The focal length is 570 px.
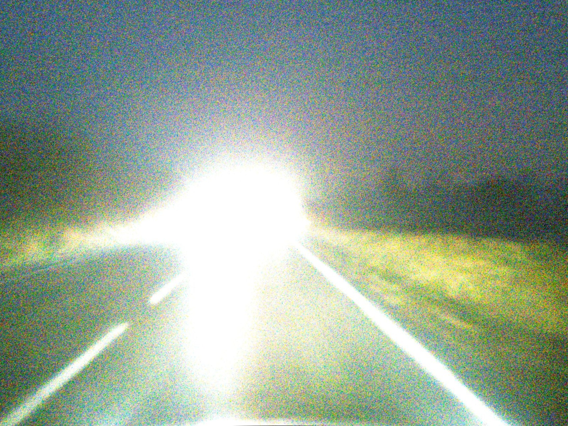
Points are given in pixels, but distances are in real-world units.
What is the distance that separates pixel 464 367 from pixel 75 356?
4110mm

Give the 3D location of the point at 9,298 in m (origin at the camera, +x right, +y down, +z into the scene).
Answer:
(-4.73, 1.39, 9.81)

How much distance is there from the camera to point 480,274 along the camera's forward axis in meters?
13.5

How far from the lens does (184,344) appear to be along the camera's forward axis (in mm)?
6551

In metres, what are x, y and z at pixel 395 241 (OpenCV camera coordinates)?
(4.29, 1.05, 22.19)

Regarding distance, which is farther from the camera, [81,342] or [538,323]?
[538,323]

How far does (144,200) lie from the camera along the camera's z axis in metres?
47.1

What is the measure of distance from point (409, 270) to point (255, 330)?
1021 centimetres

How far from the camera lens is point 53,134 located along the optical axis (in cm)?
2841

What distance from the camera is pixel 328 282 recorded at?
1259 centimetres

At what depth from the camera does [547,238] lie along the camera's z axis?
44.4 feet

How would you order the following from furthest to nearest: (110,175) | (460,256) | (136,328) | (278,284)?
1. (110,175)
2. (460,256)
3. (278,284)
4. (136,328)

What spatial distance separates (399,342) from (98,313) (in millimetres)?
4389

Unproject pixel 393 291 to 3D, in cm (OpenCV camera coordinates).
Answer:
(219, 150, 1147)

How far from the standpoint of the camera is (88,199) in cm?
3313

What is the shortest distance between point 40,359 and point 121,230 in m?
32.8

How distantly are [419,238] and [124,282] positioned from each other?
42.1 feet

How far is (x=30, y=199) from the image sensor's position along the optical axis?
25.3 metres

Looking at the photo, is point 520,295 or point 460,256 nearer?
point 520,295

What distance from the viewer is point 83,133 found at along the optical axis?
31448 mm

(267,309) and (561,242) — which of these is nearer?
(267,309)

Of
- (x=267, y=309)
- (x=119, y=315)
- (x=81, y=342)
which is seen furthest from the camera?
(x=267, y=309)

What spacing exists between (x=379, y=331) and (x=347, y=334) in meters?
0.61
